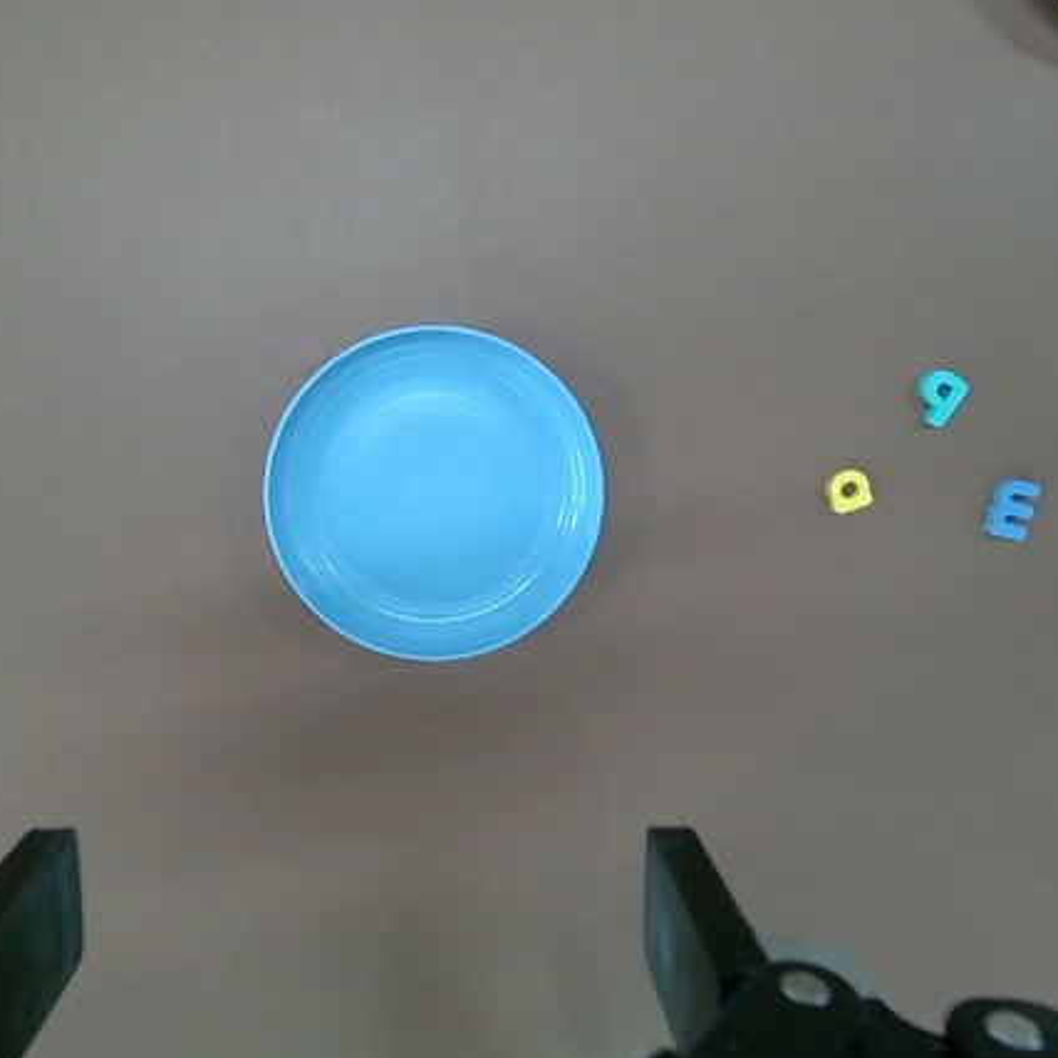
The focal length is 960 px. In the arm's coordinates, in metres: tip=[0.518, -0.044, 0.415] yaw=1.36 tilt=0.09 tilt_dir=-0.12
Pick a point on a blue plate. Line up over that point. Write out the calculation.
Blue plate: pixel (432, 474)
Going straight down, the gripper lands at: (403, 468)
Error right in the image ≈ 0.017 m
Error up in the image ≈ -0.003 m
Image right, in the arm's axes = (cos(yaw), sin(yaw)) = (cos(1.36), sin(1.36)) = (0.209, 0.978)
Image up, in the arm's axes = (-sin(yaw), cos(yaw)) = (-0.978, 0.209)
Move = error right × image right + error up × image up = 0.017 × (0.209, 0.978) + (-0.003) × (-0.978, 0.209) = (0.006, 0.016) m
Target = tip + move = (0.518, -0.044) + (0.006, 0.016) = (0.524, -0.028) m
Length of the move = √(0.006² + 0.016²) = 0.017 m
Lined up to begin with (within 0.02 m)? 0.017 < 0.02, so yes
